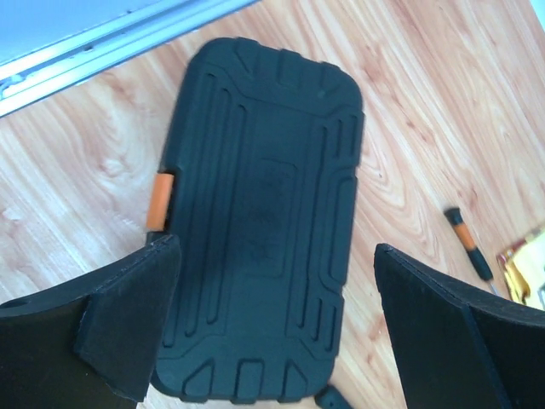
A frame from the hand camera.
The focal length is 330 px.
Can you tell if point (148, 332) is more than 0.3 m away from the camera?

no

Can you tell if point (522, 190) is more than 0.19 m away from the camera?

yes

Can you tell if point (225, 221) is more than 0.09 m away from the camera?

yes

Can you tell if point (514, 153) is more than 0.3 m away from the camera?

yes

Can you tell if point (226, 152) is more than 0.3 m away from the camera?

no

